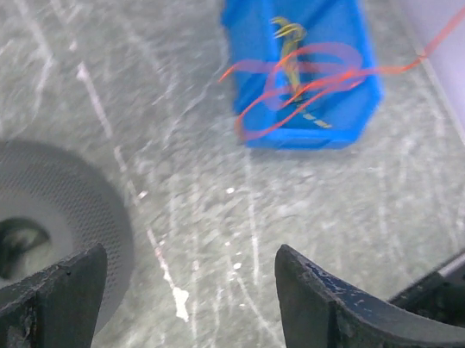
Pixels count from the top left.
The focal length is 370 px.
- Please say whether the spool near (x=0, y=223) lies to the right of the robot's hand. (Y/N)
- N.
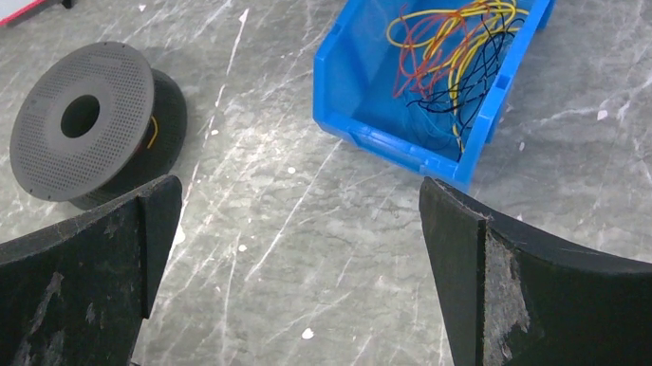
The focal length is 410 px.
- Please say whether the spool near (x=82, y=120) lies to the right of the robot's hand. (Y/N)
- N.
